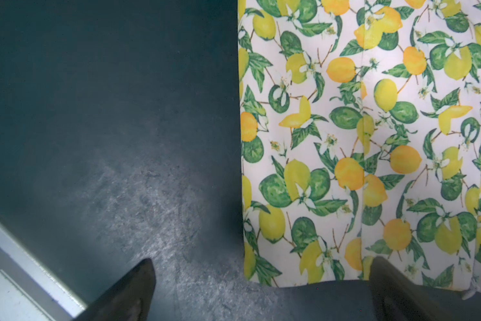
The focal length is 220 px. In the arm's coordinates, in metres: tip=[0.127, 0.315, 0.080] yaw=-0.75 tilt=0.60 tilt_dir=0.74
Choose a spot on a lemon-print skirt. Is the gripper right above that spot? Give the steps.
Lemon-print skirt: pixel (400, 60)
Going straight down, the gripper lands at: (252, 235)
Gap right in the picture ≈ 0.121 m
Gap up in the picture ≈ 0.127 m
Picture right, in the arm's axes = (cos(yaw), sin(yaw)) = (cos(-0.75), sin(-0.75)) = (0.732, -0.682)
Picture up, in the arm's axes = (-sin(yaw), cos(yaw)) = (0.682, 0.732)
Move = gap right * picture right + gap up * picture up = 0.121 * (0.732, -0.682) + 0.127 * (0.682, 0.732) = (0.175, 0.010) m
Goal = tip + move = (0.127, 0.315) + (0.175, 0.010) = (0.302, 0.325) m
Length of the move = sqrt(0.175^2 + 0.010^2) = 0.175 m
Lined up (within 0.02 m)? 0.175 >= 0.02, so no
